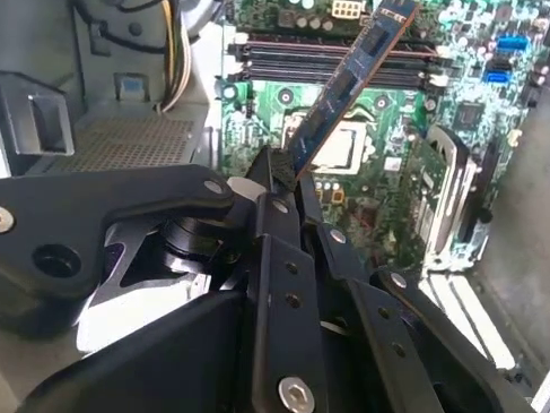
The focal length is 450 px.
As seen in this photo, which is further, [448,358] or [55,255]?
[448,358]

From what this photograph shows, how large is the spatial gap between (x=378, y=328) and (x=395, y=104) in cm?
29.5

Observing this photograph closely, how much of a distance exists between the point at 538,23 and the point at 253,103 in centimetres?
21.3

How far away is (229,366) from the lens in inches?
2.81

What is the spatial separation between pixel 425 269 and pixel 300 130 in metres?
0.227

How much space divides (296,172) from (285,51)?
0.197m

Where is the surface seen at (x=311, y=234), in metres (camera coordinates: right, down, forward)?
(0.010, 0.008, 0.130)

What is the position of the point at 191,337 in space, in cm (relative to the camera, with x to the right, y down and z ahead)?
(-1.4, 2.1, 7.2)

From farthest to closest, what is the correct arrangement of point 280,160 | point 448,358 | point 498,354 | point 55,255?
point 498,354, point 280,160, point 448,358, point 55,255

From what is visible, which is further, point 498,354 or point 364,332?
point 498,354

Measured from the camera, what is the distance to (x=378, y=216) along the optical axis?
0.404 metres

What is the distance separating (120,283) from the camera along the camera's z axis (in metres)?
0.094

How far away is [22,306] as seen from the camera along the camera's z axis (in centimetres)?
6.2

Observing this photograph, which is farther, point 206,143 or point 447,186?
point 206,143

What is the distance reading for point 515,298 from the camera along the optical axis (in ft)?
1.221

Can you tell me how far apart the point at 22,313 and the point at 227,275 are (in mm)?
55

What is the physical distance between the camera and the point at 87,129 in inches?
11.70

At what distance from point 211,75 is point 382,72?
0.425ft

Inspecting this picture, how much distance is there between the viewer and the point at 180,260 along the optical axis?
0.351ft

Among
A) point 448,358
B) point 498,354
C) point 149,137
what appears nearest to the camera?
point 448,358

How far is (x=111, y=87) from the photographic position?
34.7cm

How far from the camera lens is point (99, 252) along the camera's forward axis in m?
0.073

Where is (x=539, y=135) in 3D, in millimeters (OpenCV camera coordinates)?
(205, -55, 345)
